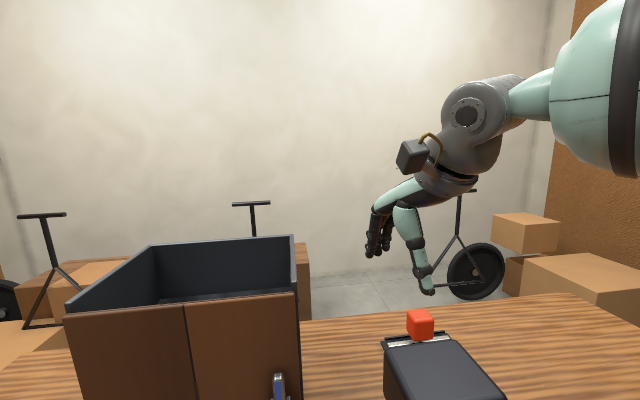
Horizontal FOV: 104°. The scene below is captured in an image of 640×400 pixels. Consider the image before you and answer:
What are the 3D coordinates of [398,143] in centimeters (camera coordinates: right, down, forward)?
(71.6, -51.5, 230.6)

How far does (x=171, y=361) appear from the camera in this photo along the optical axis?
29.8 centimetres

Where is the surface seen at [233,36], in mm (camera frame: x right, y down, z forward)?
(-675, -1277, 1975)

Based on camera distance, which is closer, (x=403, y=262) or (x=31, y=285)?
(x=31, y=285)

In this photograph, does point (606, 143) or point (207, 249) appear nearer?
point (606, 143)

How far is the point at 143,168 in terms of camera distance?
2.080 m

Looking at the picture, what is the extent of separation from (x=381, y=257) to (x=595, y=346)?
1919mm

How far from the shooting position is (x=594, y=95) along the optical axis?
13.6cm

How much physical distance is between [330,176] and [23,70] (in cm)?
242.0

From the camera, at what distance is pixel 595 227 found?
1911 millimetres

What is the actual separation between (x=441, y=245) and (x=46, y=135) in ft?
11.589

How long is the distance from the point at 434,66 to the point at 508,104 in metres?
2.453

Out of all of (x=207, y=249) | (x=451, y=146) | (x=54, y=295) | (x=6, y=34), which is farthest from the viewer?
(x=6, y=34)

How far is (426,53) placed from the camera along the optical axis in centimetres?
218.1

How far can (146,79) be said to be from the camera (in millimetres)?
1958

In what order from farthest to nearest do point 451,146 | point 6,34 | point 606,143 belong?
1. point 6,34
2. point 451,146
3. point 606,143

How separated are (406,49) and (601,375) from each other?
7.609ft

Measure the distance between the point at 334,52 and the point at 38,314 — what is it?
2591 millimetres

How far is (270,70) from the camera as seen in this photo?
2.055m

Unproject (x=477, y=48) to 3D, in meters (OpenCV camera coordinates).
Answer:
(1.387, -1.334, 2.227)

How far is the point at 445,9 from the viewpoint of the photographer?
2130mm

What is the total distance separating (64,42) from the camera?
184.7 centimetres

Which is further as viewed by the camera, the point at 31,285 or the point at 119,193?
the point at 119,193
